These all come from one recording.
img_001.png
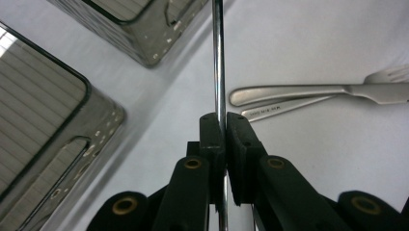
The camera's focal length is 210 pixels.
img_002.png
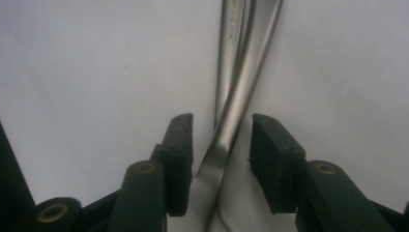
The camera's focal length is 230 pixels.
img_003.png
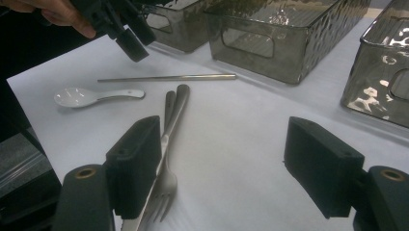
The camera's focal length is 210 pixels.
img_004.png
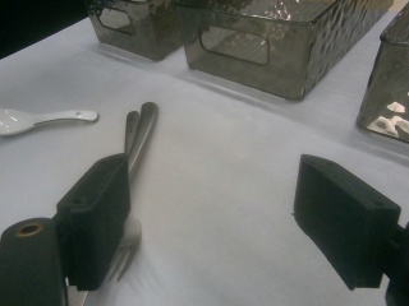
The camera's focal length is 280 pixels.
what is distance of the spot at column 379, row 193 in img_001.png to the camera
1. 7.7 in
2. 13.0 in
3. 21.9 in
1

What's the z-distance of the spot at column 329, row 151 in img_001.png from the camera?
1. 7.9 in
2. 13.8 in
1

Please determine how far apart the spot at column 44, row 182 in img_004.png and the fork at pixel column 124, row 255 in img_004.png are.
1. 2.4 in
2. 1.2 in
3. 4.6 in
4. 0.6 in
3

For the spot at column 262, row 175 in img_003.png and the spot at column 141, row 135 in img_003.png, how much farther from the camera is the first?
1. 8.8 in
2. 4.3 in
2

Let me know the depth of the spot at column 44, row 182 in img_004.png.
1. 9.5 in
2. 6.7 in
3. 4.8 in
1

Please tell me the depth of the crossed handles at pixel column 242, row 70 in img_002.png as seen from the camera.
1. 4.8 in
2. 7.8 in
1

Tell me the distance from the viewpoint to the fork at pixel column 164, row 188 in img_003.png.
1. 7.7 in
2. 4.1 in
1

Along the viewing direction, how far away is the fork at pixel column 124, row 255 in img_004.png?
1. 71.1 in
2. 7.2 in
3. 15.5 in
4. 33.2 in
2

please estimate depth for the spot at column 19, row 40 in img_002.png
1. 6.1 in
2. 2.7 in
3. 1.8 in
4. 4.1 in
1

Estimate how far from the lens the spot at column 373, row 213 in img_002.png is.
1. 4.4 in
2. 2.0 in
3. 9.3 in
2

